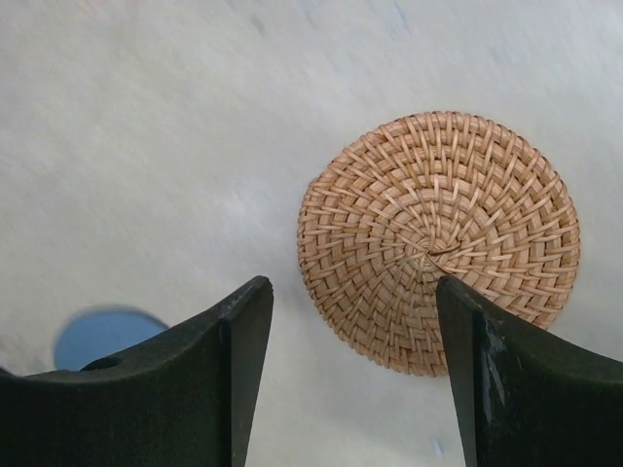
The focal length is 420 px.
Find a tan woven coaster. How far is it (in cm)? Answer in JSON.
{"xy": [438, 199], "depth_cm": 14.5}
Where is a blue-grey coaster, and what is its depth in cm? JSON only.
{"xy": [109, 328], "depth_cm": 19.4}
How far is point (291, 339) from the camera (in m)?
0.18
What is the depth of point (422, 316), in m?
0.16
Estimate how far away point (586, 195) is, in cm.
14.2
